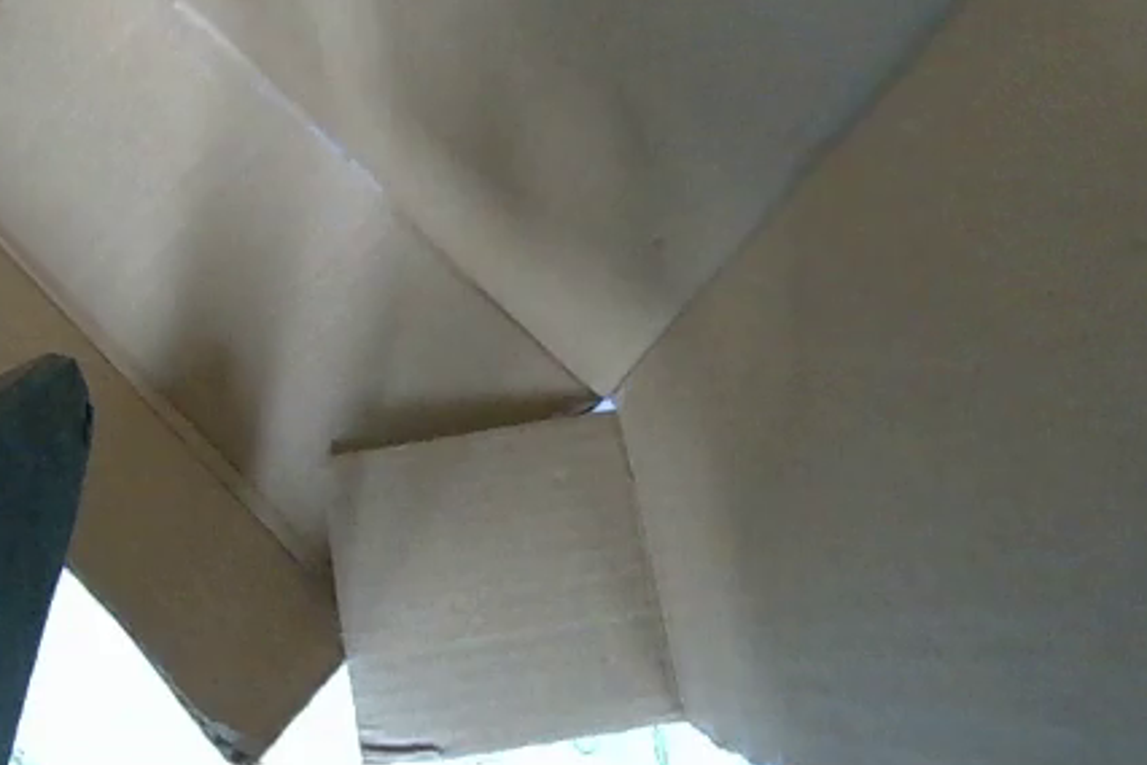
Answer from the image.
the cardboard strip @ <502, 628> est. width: 0.050 m
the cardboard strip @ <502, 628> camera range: 0.187 m
